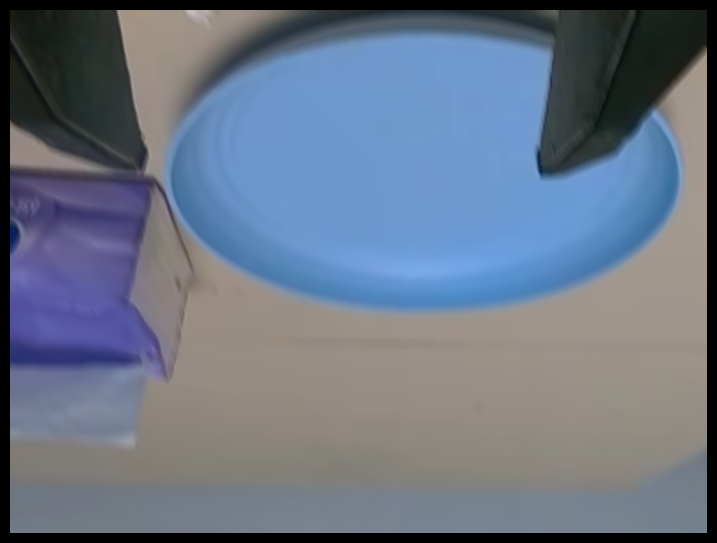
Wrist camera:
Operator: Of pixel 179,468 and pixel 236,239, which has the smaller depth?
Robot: pixel 236,239
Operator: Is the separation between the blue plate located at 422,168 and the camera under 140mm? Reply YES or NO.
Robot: NO
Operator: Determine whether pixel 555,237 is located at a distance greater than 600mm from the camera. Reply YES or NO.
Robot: NO
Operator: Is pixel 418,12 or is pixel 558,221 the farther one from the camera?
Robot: pixel 558,221
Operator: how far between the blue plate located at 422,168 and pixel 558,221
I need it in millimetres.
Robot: 69mm
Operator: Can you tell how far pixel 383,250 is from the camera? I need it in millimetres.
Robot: 327mm
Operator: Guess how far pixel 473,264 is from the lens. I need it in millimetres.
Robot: 333mm
